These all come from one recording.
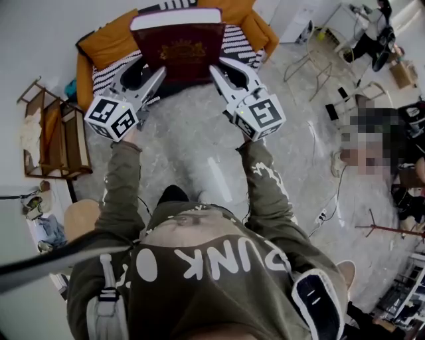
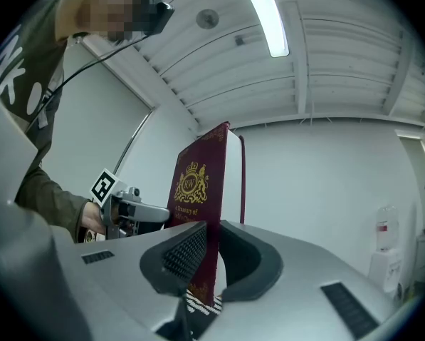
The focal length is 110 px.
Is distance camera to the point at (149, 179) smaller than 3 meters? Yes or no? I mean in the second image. Yes
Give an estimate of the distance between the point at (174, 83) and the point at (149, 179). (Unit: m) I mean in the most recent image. 1.57 meters
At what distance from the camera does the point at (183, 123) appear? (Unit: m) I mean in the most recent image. 1.82 meters
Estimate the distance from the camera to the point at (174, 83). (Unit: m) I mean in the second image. 1.39 meters
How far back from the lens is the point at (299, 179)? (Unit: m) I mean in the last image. 1.08 meters
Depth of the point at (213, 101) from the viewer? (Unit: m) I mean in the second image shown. 1.57 meters
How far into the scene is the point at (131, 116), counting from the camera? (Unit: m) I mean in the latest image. 1.28 meters
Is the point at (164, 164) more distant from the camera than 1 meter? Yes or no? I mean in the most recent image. Yes
